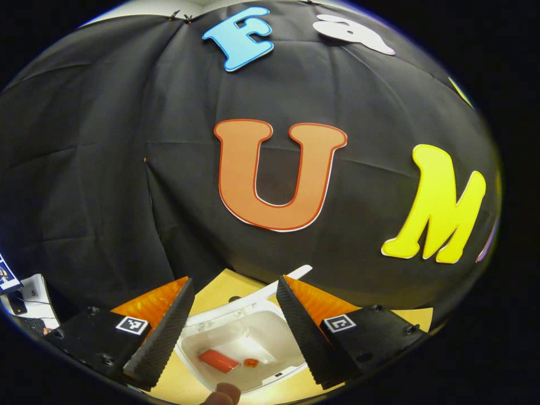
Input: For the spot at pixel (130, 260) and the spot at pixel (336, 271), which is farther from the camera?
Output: spot at pixel (130, 260)
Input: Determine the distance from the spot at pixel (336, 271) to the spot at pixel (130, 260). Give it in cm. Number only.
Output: 70.0
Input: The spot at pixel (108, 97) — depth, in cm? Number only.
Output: 28.3
